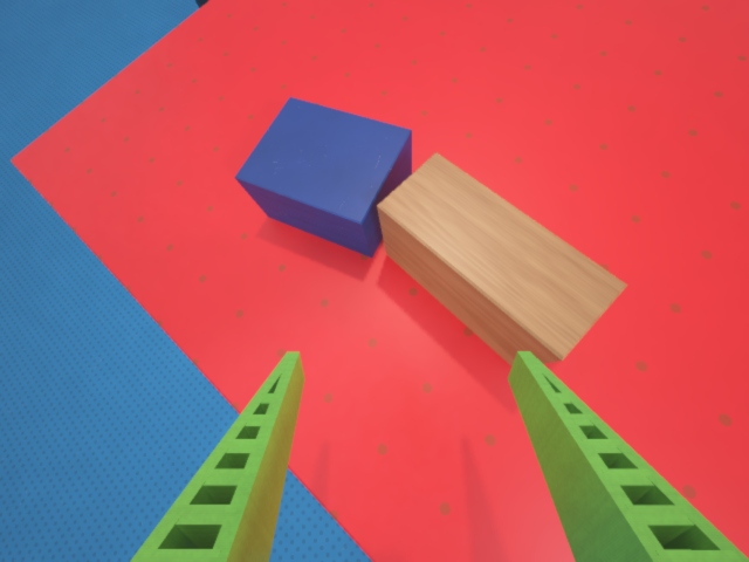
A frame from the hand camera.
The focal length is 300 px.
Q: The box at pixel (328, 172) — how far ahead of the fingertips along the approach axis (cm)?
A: Approx. 11.7 cm.
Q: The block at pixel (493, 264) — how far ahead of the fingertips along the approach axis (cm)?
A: Approx. 4.9 cm.
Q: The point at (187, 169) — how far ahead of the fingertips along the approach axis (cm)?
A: Approx. 20.0 cm.
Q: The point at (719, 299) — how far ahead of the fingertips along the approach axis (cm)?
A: Approx. 7.4 cm.
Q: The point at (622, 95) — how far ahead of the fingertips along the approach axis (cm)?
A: Approx. 20.4 cm.
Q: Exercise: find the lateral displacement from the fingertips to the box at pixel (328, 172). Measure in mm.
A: Approximately 39 mm left.
